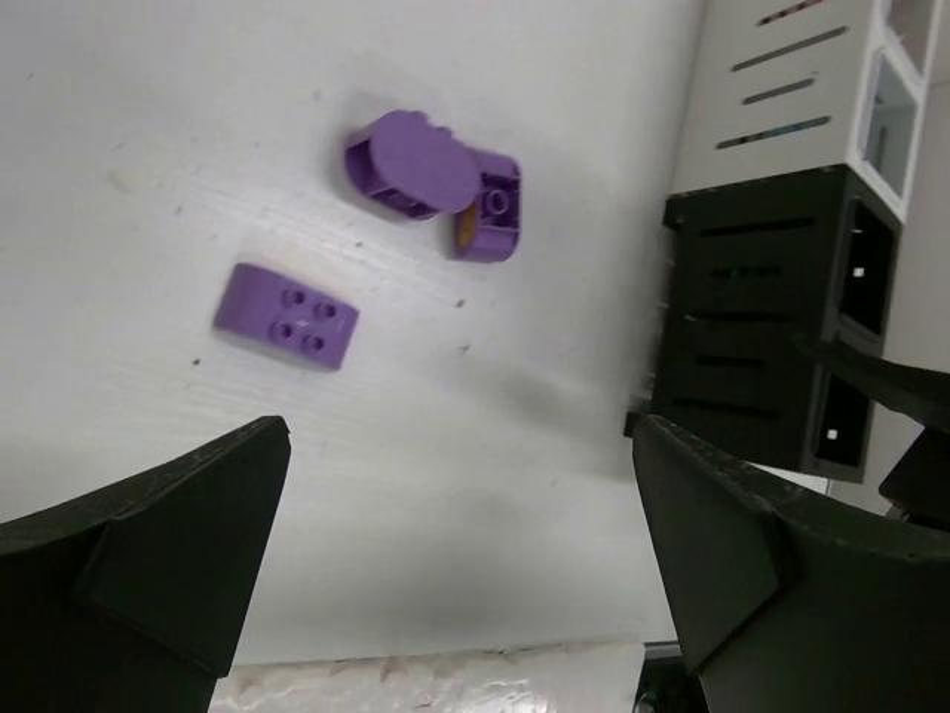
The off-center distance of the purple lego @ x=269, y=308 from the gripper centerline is 8.6cm left.
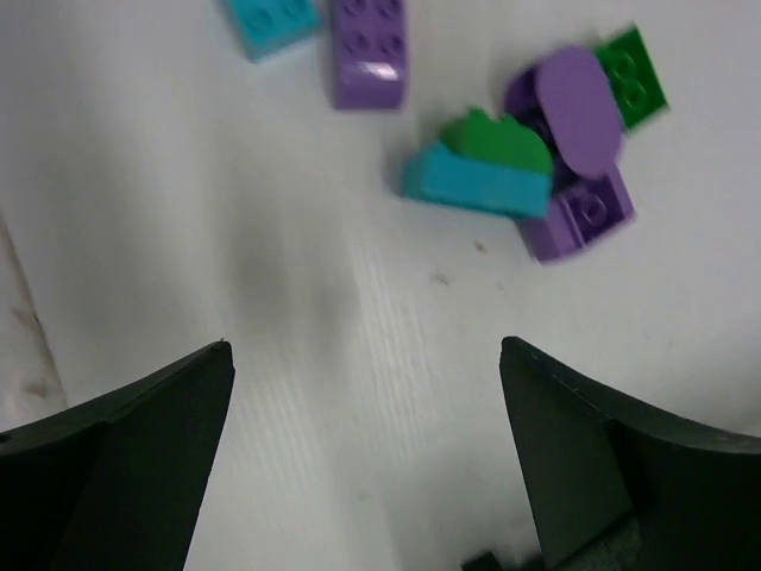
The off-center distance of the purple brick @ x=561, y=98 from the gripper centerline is 9.0cm right.
